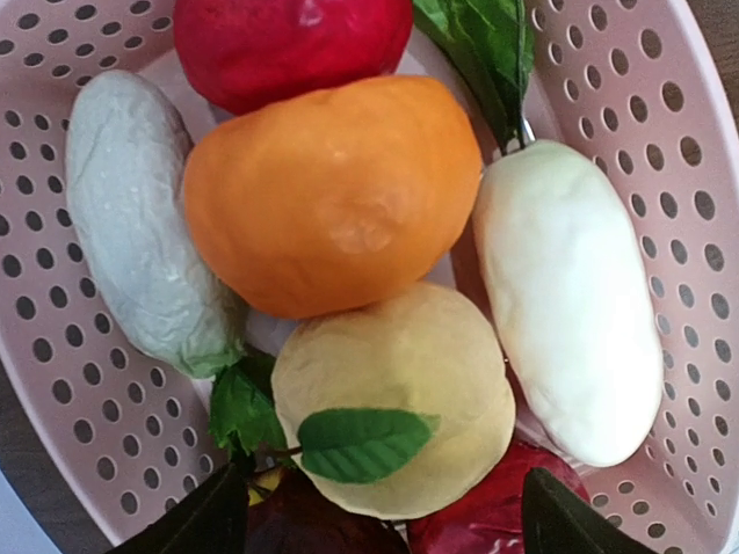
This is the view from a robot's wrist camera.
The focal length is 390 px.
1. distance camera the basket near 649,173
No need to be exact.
0.09 m
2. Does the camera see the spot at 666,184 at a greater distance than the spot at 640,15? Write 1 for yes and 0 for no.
1
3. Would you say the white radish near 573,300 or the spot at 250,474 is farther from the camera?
the spot at 250,474
